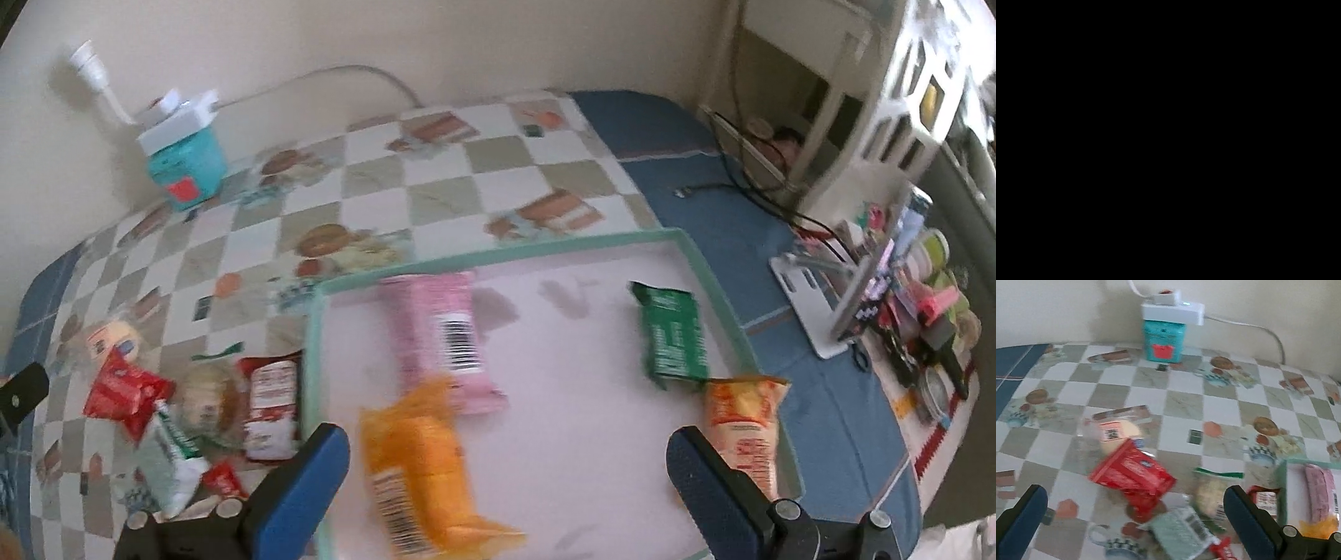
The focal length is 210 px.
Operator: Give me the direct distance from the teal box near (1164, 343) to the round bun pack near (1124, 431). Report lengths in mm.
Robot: Approximately 206 mm.
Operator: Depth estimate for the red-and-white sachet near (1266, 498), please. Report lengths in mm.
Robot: Approximately 238 mm.
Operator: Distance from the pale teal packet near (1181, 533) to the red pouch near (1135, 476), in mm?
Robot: Approximately 85 mm.
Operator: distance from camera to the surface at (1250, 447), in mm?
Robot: Approximately 313 mm.
